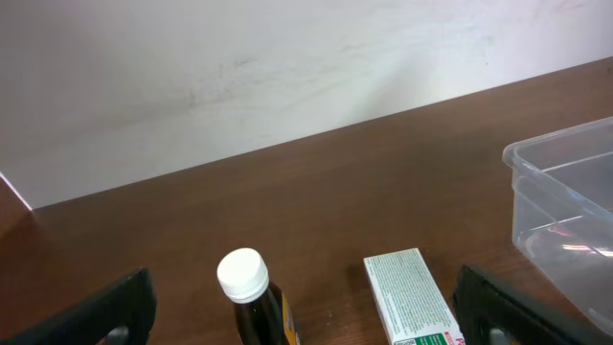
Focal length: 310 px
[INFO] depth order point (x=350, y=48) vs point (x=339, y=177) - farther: point (x=350, y=48)
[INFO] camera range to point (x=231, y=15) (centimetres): 53.0
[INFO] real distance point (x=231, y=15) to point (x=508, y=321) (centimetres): 57.9
